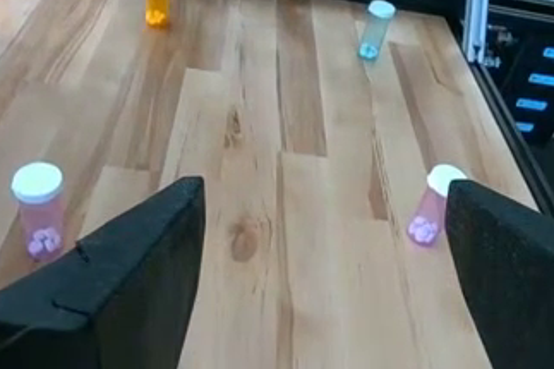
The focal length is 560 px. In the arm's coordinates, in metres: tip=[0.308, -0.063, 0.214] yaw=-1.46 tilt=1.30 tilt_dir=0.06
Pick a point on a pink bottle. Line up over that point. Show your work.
Pink bottle: pixel (426, 225)
Where the gripper would land: below the picture
Offset right in the picture ~ 0.133 m
Offset up in the picture ~ 0.205 m
Picture right, in the arm's axes = (cos(yaw), sin(yaw)) = (cos(-1.46), sin(-1.46)) = (0.111, -0.994)
Picture up, in the arm's axes = (-sin(yaw), cos(yaw)) = (0.994, 0.111)
Move = offset right * picture right + offset up * picture up = 0.133 * (0.111, -0.994) + 0.205 * (0.994, 0.111) = (0.219, -0.109) m
Goal = tip + move = (0.308, -0.063) + (0.219, -0.109) = (0.527, -0.172) m
Length of the move = sqrt(0.219**2 + (-0.109)**2) = 0.245 m
Lined up before moving (within 0.02 m)? 0.245 >= 0.02, so no
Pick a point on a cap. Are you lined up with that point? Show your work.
Cap: pixel (36, 181)
Where the gripper would land: below the picture
Offset right in the picture ~ -0.125 m
Offset up in the picture ~ 0.157 m
Picture right, in the arm's axes = (cos(yaw), sin(yaw)) = (cos(-1.46), sin(-1.46)) = (0.111, -0.994)
Picture up, in the arm's axes = (-sin(yaw), cos(yaw)) = (0.994, 0.111)
Move = offset right * picture right + offset up * picture up = -0.125 * (0.111, -0.994) + 0.157 * (0.994, 0.111) = (0.142, 0.142) m
Goal = tip + move = (0.308, -0.063) + (0.142, 0.142) = (0.450, 0.079) m
Length of the move = sqrt(0.142**2 + 0.142**2) = 0.201 m
Lined up (within 0.02 m)? 0.201 >= 0.02, so no
